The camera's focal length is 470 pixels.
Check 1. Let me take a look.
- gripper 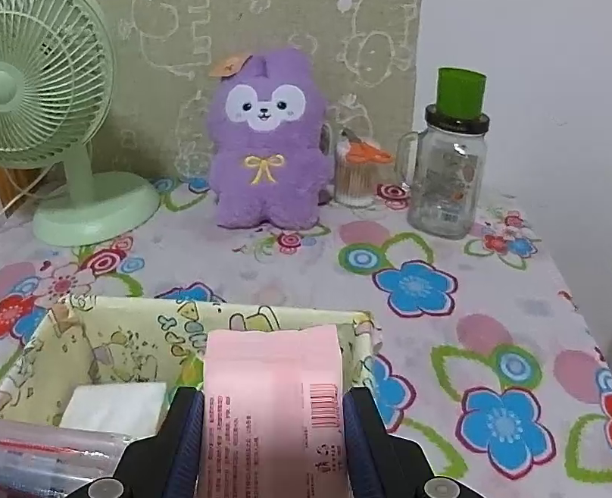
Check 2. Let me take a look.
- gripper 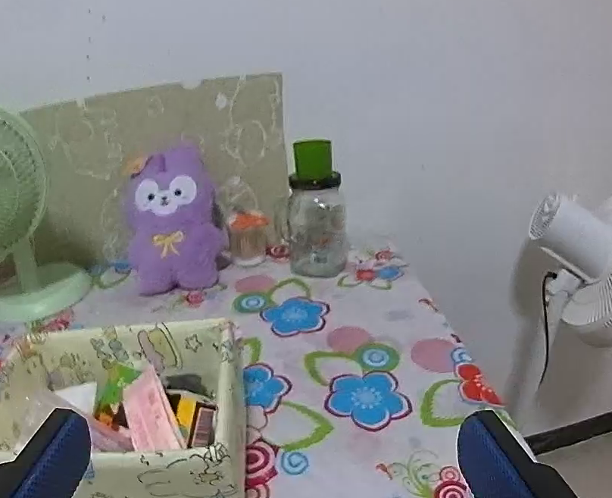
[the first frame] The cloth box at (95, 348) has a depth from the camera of 285 millimetres.
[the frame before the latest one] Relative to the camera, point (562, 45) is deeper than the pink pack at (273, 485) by 420 millimetres.
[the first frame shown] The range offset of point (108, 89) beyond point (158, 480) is 333 millimetres.
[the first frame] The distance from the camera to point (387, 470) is 82 millimetres.
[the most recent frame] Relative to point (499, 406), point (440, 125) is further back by 355 millimetres.
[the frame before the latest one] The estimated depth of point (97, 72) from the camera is 392 millimetres.
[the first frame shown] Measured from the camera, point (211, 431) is 111 millimetres away.
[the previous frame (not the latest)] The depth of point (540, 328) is 395 millimetres.
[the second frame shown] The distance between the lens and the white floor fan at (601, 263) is 659 millimetres.
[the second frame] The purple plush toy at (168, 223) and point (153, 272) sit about 73 millimetres from each other.
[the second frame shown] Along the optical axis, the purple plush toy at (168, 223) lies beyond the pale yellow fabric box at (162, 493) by 379 millimetres.
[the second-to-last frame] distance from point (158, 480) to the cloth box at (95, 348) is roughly 238 millimetres
